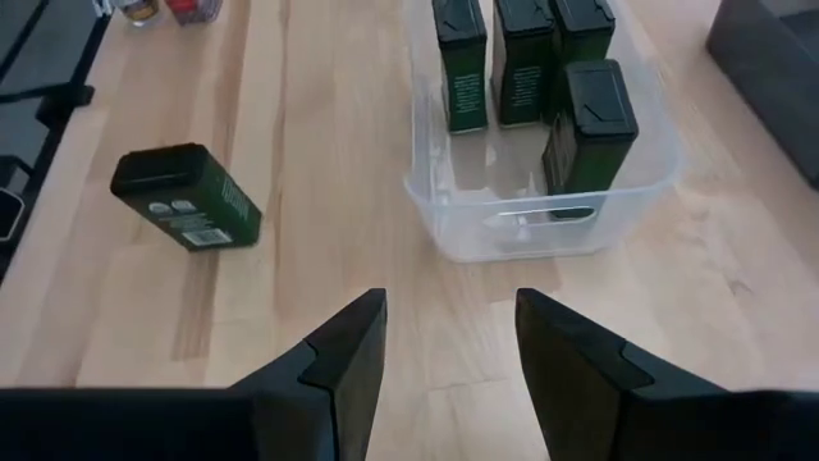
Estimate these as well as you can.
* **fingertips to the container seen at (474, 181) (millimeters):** 210
